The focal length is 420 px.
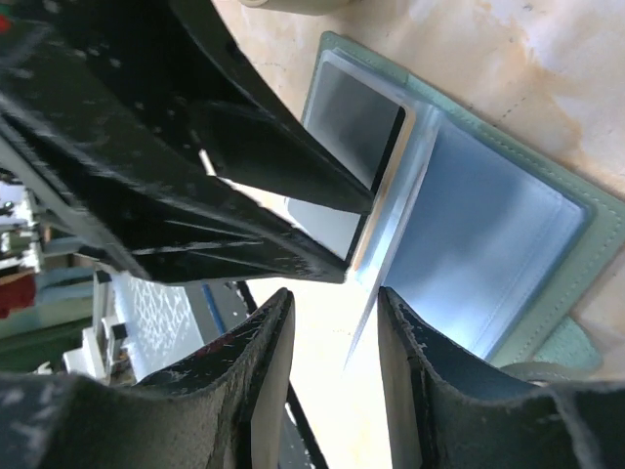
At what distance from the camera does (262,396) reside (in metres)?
0.09

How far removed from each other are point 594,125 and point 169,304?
1.640 ft

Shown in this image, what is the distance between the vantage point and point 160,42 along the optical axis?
0.15m

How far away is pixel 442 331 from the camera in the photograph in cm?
17.1

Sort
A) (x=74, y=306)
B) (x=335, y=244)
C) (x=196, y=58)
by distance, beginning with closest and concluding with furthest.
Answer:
(x=196, y=58) → (x=335, y=244) → (x=74, y=306)

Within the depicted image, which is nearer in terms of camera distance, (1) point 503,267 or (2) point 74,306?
(1) point 503,267

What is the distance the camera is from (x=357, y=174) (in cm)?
19.3

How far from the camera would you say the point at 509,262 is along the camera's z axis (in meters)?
0.14

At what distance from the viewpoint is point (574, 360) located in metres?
0.13

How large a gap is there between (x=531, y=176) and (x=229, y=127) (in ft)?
0.37

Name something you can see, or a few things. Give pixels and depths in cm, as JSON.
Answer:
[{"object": "card holder", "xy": [606, 225], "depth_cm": 11.9}]

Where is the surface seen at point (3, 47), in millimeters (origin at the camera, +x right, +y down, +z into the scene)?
(-70, -43, 102)

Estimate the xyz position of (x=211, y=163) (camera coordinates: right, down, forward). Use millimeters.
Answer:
(-45, -32, 194)

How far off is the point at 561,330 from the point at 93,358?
109.1 centimetres

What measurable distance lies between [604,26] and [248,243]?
0.13 m

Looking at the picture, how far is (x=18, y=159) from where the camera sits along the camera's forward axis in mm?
124

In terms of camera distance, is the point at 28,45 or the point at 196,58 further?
the point at 196,58

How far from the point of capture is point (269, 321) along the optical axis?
108 millimetres
